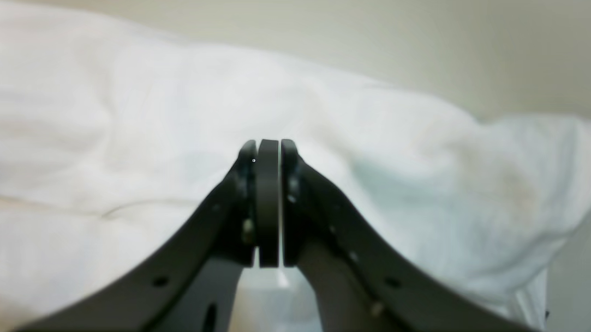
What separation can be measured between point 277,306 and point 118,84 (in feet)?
0.581

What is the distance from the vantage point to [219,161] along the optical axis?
193 millimetres

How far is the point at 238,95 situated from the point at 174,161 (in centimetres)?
5.9

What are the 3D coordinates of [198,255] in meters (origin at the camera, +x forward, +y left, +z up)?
(0.065, 0.021, -0.020)

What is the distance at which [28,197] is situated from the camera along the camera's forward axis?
7.19 inches

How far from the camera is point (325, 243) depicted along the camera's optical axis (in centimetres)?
7.6

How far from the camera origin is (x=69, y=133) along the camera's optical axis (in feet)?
0.608

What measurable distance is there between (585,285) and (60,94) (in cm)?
36.9

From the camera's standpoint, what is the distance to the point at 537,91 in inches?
8.50

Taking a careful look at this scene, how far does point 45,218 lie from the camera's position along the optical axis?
18.2 centimetres

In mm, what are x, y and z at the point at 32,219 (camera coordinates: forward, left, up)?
(181, 162, -33)

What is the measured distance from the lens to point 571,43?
0.729 ft

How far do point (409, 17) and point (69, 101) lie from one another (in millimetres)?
237

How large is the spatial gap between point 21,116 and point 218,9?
0.469ft

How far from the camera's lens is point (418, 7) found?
0.719 feet

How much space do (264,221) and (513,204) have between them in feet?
0.569

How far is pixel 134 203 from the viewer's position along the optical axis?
0.612ft

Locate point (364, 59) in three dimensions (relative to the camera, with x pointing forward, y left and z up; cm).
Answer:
(21.1, -4.8, 7.4)
